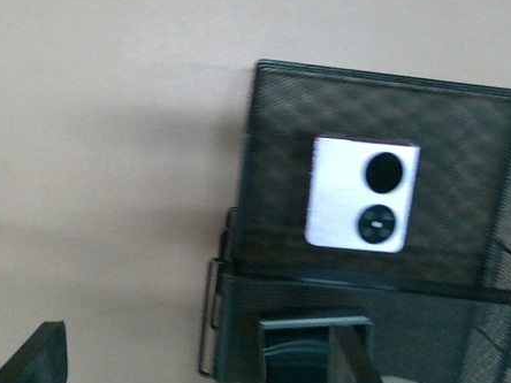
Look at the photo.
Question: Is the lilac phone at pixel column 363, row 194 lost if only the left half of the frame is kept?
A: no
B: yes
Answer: B: yes

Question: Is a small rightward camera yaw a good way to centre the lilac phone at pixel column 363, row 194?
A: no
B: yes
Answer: B: yes

